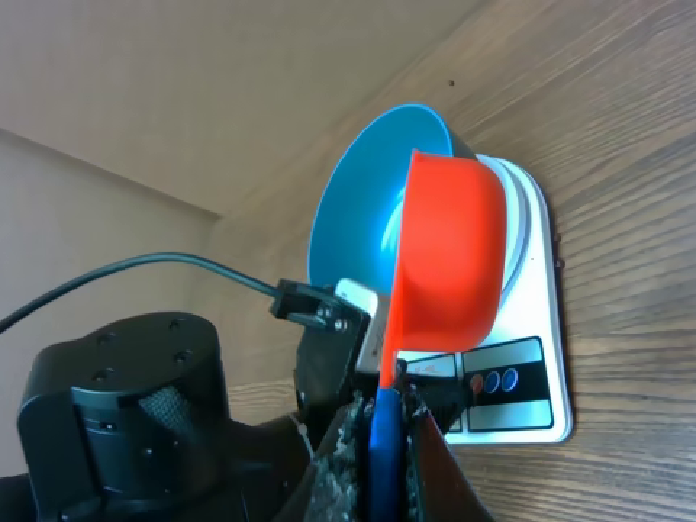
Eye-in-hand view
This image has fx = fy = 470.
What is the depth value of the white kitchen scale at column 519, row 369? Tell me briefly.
Estimated at 30.2 centimeters.
